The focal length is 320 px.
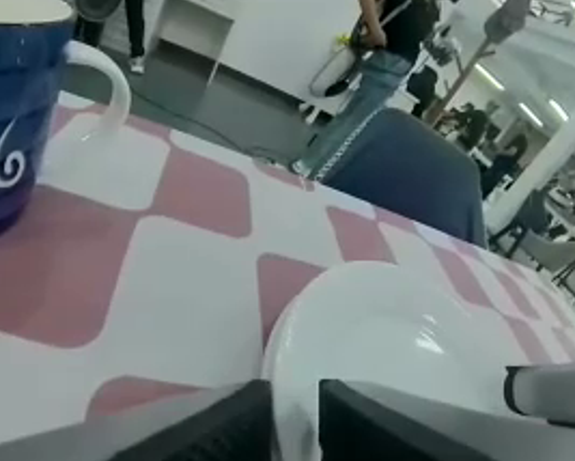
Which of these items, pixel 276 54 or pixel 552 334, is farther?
pixel 276 54

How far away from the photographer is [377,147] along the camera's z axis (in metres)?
0.486

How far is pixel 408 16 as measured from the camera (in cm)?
146.7

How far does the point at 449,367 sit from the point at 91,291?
0.581ft

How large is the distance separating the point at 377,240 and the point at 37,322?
256mm

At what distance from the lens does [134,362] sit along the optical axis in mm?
113

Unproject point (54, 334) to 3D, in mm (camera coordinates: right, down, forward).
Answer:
(-86, 39, 104)

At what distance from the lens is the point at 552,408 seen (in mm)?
117

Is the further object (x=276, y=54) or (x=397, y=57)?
(x=276, y=54)

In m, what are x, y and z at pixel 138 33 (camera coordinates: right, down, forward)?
(-1.051, -1.385, 1.971)

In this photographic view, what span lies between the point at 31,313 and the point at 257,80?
351.8 cm

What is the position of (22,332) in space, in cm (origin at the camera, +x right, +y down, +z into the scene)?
(-9.6, 3.8, 9.7)

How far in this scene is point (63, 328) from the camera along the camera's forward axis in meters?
0.107

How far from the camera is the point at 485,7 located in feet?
13.859

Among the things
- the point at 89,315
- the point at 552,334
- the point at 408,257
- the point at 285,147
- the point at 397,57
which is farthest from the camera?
the point at 285,147

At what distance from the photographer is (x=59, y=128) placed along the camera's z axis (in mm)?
185

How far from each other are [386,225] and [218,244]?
0.198 metres

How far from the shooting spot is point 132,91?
6.316ft

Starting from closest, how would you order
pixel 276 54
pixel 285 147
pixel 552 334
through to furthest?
pixel 552 334 → pixel 285 147 → pixel 276 54

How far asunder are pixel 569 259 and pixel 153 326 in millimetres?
2335

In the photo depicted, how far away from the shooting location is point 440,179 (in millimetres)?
552

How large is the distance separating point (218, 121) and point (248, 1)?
140.9 cm

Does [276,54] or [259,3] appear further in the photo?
[276,54]
